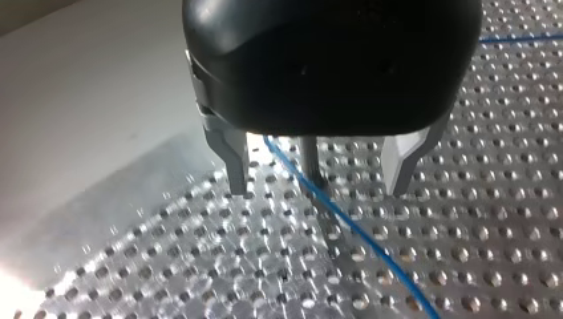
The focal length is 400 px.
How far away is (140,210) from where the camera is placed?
0.909 feet

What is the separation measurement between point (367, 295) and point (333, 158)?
0.333 feet

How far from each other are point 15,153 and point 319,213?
0.257m

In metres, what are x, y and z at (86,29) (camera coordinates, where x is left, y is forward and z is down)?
(0.222, 0.452, -0.159)

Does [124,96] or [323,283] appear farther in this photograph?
[124,96]

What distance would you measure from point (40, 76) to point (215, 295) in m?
0.313

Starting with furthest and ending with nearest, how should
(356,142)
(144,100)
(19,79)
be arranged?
(19,79) > (144,100) > (356,142)

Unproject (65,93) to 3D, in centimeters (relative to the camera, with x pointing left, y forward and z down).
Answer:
(20.5, 37.7, -7.3)

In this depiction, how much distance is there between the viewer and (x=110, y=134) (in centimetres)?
33.2

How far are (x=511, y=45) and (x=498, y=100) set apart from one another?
74 mm

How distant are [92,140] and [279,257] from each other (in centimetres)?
19.4

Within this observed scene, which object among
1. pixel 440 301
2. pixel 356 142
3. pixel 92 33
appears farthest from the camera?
pixel 92 33

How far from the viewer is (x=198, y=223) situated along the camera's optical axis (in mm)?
264

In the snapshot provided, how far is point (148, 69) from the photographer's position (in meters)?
0.387

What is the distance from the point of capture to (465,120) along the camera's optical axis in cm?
29.4

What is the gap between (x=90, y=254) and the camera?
0.259 metres

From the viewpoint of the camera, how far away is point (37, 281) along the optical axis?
25.1 centimetres

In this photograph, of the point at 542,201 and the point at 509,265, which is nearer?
the point at 509,265

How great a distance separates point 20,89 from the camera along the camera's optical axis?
39.0 centimetres

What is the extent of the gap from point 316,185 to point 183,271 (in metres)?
0.100

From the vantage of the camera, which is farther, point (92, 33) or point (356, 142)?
point (92, 33)

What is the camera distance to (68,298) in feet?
0.791

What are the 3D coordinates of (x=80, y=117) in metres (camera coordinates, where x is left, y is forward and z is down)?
(0.178, 0.351, -0.047)
